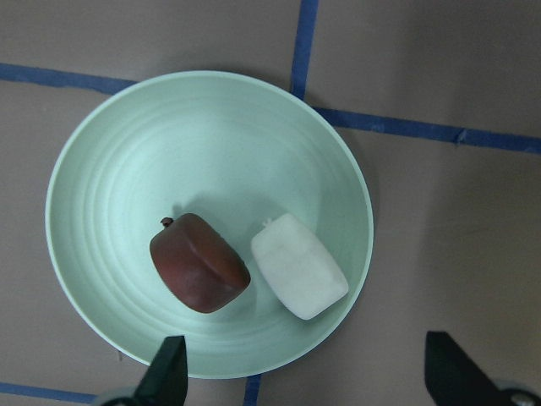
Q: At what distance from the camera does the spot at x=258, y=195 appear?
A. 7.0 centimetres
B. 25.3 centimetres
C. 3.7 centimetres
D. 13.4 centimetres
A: B
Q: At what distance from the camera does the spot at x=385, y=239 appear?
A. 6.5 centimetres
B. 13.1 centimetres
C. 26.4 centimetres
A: C
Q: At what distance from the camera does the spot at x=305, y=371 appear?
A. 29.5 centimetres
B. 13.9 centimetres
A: A
